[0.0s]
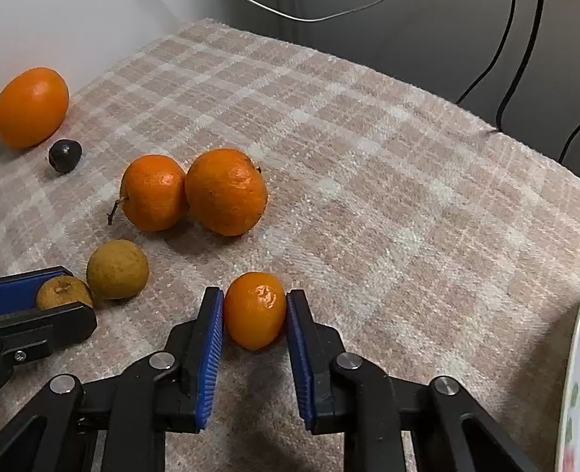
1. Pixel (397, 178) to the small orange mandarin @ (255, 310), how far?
Straight line: 0.102 m.
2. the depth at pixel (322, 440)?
Looks like 0.103 m.
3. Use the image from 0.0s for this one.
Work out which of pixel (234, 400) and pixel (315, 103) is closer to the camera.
Pixel (234, 400), it seems.
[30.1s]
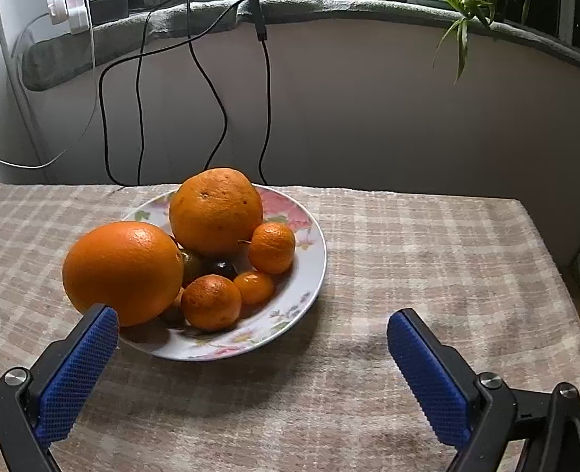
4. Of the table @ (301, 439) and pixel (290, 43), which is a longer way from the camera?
I think pixel (290, 43).
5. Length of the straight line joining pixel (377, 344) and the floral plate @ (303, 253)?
Best guess: 0.086 m.
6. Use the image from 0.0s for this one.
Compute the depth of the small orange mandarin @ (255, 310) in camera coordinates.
Maybe 0.111 m.
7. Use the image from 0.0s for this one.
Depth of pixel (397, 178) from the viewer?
0.163 m, roughly.
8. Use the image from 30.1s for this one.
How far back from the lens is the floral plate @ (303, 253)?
About 0.242 m.
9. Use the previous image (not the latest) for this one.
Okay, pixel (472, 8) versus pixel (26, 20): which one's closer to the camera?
Looks like pixel (26, 20).
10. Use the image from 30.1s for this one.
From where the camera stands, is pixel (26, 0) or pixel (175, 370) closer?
pixel (175, 370)
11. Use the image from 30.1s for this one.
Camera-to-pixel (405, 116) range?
Roughly 0.408 m.
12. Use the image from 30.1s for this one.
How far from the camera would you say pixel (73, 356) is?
0.072 m or so.
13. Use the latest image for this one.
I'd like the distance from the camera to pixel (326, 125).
I'd estimate 0.431 m.
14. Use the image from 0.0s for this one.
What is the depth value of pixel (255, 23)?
Somewhere near 0.378 m.
